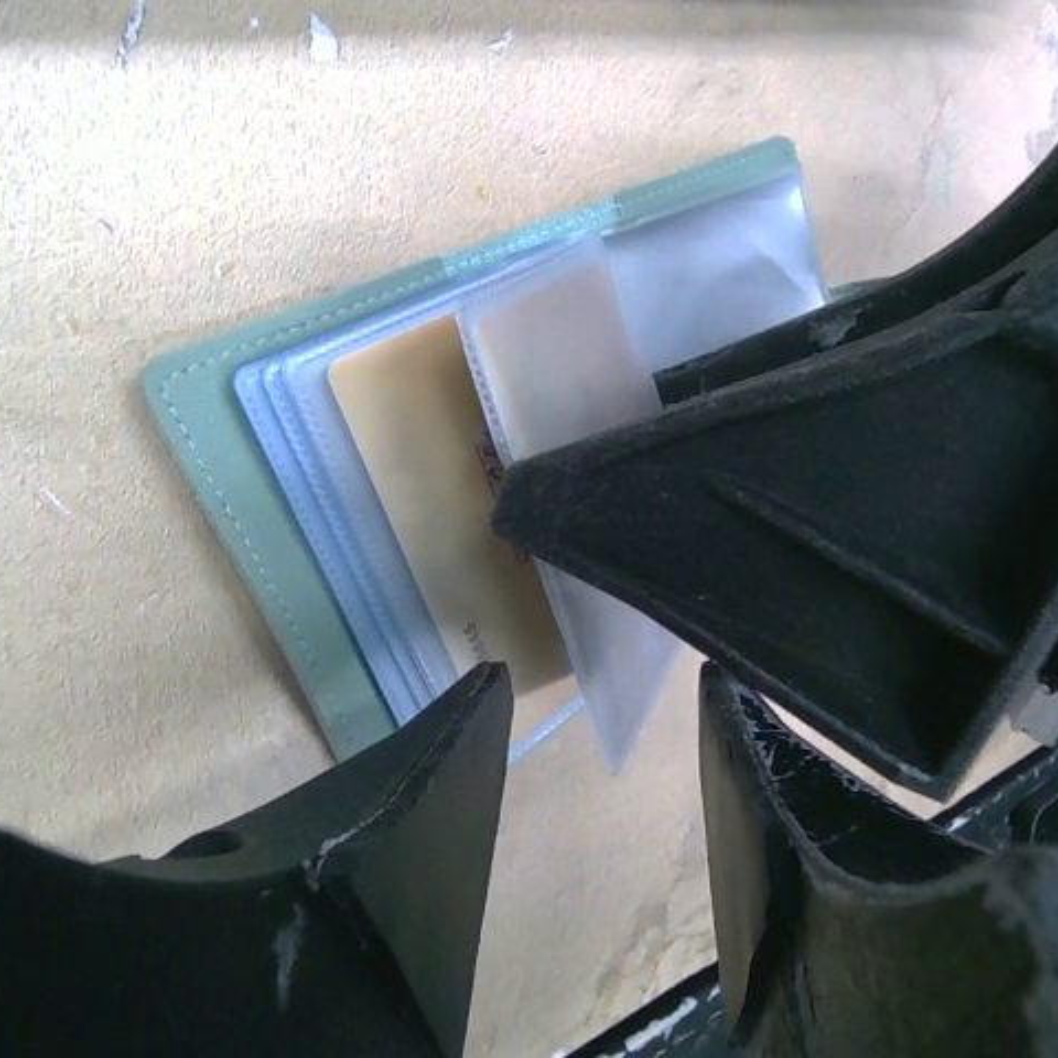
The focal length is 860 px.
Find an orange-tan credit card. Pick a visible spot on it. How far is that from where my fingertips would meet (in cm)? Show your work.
Where the fingertips would meet: pixel (602, 681), depth ≈ 14.8 cm
Orange-tan credit card: pixel (408, 474), depth ≈ 16.8 cm
Forward = object depth - fingertip depth = 16.8 - 14.8 = 2.0 cm
Right of the fingertips ≈ -3.9 cm
Down from the fingertips ≈ -3.7 cm
Straight-line distance = √(forward² + right² + down²) = √(2.0² + (-3.9)² + (-3.7)²) = 5.7 cm
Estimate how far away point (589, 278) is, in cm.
18.0
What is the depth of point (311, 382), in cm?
15.3
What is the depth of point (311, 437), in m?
0.15
